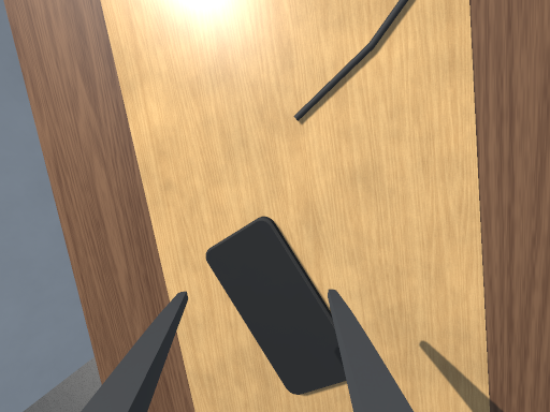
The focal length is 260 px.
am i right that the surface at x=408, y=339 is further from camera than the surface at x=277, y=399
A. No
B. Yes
A

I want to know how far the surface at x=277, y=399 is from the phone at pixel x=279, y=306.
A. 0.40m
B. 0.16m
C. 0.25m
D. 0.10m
D

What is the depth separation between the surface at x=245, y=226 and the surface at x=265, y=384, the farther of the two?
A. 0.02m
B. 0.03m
B

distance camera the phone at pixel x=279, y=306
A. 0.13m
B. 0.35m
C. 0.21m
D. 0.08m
C

